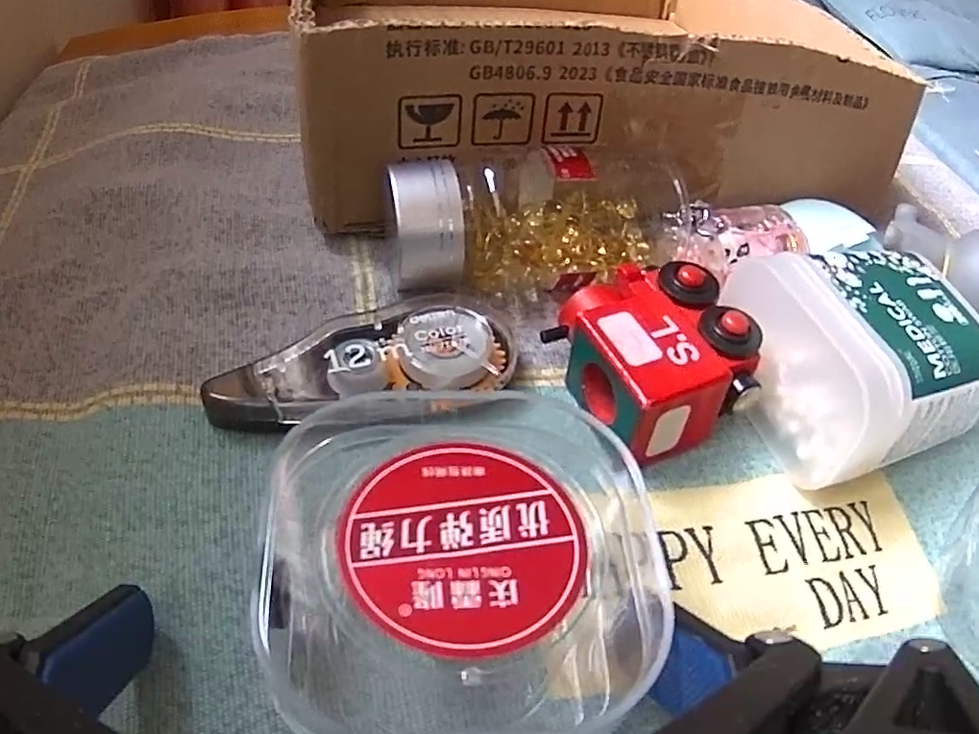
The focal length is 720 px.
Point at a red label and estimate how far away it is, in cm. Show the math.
Position in the image: (462, 551)
Edge pixels: (338, 550), (585, 550)
Span in pixels = 585 - 338 = 247 px
True span: about 4.3 cm
Distance from the camera = focal length * true span / span in pixels = 720 * 4.3 / 247 = 12.5 cm
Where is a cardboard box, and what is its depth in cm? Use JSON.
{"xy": [446, 36], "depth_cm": 19.0}
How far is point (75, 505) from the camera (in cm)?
17.4
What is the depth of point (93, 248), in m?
0.241
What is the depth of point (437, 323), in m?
0.201
